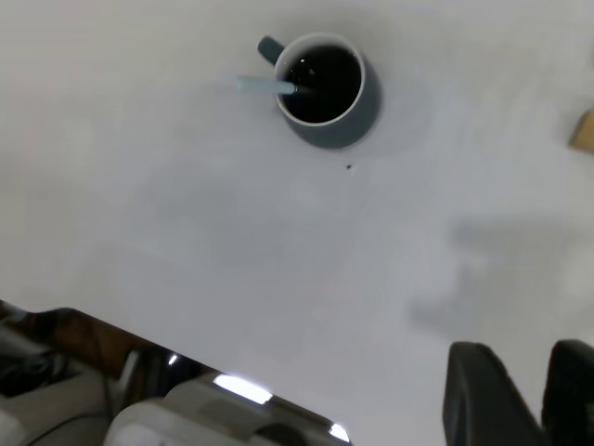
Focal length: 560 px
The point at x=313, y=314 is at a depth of 0.57 meters.
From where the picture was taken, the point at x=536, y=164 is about 0.53 meters away.
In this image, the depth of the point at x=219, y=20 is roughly 0.61 meters.
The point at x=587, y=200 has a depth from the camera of 0.52 meters.
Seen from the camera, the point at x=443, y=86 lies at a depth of 0.55 meters.
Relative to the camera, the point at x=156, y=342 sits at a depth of 0.61 meters.
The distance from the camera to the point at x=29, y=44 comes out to 0.67 meters.
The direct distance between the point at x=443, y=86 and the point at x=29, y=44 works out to 0.48 meters.
